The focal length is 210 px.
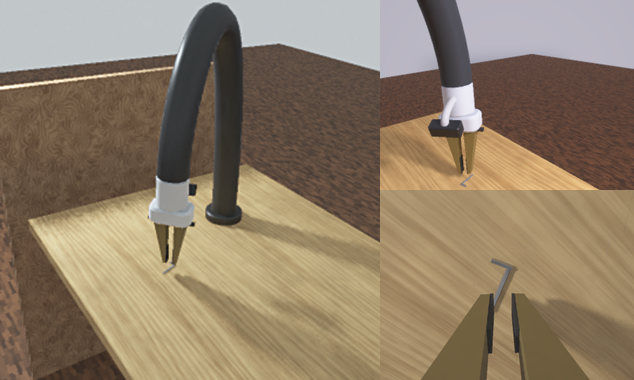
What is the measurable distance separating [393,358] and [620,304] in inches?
7.44

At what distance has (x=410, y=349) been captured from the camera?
0.570 feet

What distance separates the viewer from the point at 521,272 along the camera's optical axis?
0.488ft

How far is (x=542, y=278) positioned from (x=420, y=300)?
0.301 ft

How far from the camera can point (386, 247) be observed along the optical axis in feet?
0.46

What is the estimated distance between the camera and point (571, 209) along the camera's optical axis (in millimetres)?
133

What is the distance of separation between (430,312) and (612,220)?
0.14 metres

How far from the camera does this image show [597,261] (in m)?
0.15

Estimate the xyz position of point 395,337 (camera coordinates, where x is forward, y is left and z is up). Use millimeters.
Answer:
(169, 91, -42)

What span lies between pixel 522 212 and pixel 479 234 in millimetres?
31

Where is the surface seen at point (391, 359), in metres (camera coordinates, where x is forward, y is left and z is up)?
(0.178, 0.098, -0.064)

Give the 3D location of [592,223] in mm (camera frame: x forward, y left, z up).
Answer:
(137, -55, 39)

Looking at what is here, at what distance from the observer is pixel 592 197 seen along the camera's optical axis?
0.428 feet

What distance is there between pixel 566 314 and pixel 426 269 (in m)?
0.11

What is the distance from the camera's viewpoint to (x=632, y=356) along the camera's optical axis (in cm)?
17.9

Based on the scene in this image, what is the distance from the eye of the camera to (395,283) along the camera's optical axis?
0.15 metres

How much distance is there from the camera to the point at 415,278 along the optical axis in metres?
0.15

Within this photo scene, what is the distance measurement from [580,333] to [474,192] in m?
0.13

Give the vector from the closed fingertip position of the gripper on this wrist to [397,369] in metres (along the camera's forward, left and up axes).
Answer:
(0.046, 0.093, -0.062)
